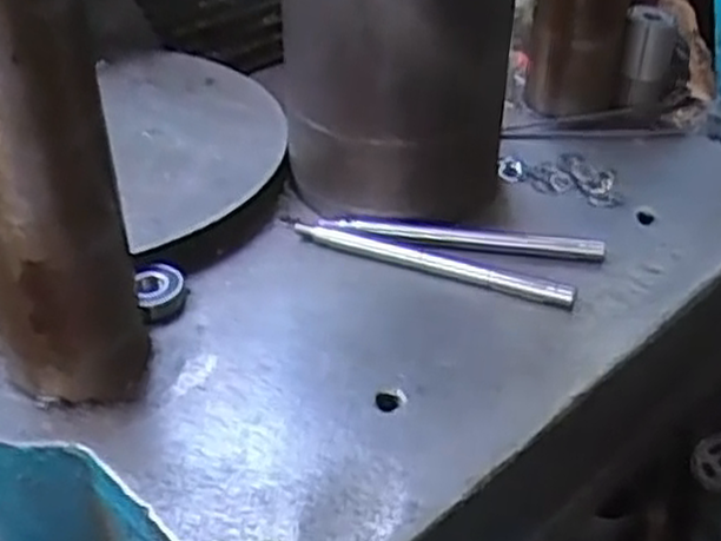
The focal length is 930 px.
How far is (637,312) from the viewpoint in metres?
0.494

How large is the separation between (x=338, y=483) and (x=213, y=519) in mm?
54

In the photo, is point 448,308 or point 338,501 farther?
point 448,308

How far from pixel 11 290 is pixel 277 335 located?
13.1 cm

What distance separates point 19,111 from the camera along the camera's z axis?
35.6cm

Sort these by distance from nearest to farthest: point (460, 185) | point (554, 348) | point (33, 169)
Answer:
point (33, 169) → point (554, 348) → point (460, 185)

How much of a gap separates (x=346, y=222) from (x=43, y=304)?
7.42 inches

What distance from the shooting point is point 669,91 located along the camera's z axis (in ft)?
2.164

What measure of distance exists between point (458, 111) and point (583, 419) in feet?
0.578

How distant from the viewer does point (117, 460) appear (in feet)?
1.372

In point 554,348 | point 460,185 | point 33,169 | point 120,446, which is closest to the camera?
point 33,169

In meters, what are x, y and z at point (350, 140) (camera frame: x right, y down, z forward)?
(-0.005, -0.072, 0.523)

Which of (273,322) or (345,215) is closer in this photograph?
(273,322)

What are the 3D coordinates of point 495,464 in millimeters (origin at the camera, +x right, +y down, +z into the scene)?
(60, 87, 413)

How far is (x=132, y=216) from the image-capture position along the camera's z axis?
528mm

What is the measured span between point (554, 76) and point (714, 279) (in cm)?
20.1

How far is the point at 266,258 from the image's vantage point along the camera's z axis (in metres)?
0.537

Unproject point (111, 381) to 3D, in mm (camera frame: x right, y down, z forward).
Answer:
(-115, 52, 447)

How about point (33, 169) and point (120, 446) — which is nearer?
point (33, 169)

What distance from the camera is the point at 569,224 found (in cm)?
54.6

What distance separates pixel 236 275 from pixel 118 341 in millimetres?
93

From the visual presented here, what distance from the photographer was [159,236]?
0.515 m

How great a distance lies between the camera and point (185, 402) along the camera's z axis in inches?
17.55
